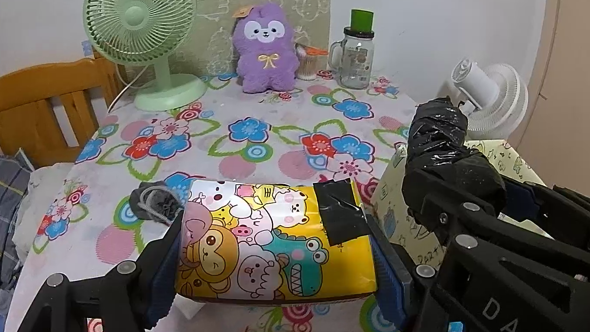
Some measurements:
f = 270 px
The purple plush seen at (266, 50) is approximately 13 centimeters in width.
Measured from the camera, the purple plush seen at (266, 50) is 55 centimeters away.
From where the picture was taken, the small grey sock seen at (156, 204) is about 27 centimeters away.
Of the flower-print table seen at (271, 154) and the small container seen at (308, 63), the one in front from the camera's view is the flower-print table.
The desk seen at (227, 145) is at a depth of 42 centimeters.
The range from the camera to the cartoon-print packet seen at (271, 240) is 9 centimeters.
